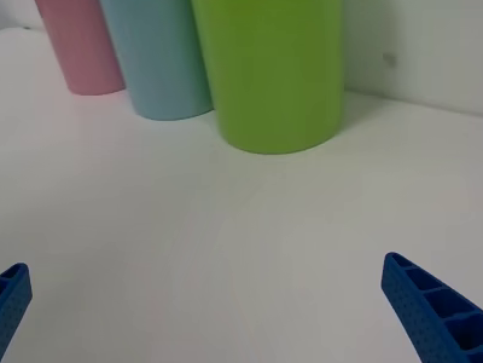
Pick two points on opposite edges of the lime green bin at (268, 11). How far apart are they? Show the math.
Actual span ≈ 14.4 cm
Edge pixels: (200, 43), (341, 24)
Apparent span = √((341 − 200)² + (43 − 24)²) = 142 px
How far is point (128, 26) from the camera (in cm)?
56.2
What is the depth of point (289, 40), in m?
0.453
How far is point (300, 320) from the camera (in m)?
0.341
